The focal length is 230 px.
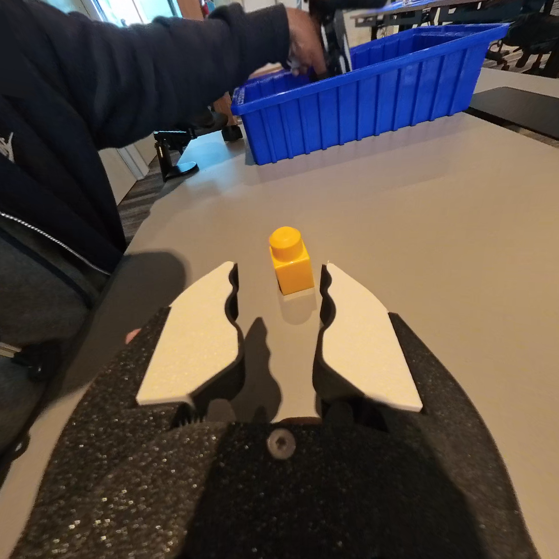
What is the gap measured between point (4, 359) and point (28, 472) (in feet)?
0.281

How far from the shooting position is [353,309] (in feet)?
0.310

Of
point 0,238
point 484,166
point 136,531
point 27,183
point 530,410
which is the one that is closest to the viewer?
point 136,531

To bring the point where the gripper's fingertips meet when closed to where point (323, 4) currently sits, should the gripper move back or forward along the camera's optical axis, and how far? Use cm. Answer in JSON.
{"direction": "forward", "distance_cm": 22.9}

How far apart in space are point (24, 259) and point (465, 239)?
408mm

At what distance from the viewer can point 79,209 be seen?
302 mm

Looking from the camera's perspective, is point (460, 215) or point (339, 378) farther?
point (460, 215)

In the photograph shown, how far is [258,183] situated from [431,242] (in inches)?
11.24

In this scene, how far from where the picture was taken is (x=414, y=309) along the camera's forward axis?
187 mm

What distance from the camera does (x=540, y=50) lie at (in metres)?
1.760

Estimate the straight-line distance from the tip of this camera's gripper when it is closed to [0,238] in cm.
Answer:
24.3

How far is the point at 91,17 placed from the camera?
273.8cm

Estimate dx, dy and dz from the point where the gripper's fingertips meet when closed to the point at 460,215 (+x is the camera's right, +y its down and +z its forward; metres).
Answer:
(0.188, -0.058, 0.100)

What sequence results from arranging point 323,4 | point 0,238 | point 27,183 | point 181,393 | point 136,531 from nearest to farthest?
1. point 136,531
2. point 181,393
3. point 0,238
4. point 27,183
5. point 323,4

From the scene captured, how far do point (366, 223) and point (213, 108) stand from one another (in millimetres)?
1858

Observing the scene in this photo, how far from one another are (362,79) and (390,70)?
0.043 metres

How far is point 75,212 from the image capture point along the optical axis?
29.5cm

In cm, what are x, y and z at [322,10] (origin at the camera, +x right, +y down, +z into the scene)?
(7.0, -43.7, 38.1)

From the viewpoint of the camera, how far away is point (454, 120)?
398 millimetres

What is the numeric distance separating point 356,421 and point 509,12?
111.89 inches

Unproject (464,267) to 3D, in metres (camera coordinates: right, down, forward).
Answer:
(0.160, -0.011, 0.203)

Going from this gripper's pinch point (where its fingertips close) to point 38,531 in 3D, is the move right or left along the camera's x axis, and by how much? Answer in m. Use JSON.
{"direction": "left", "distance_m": 0.043}

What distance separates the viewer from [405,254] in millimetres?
226

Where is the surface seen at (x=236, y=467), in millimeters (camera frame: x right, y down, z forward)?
(-8, 37, 46)

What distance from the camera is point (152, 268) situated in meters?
0.303

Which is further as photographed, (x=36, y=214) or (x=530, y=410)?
(x=36, y=214)
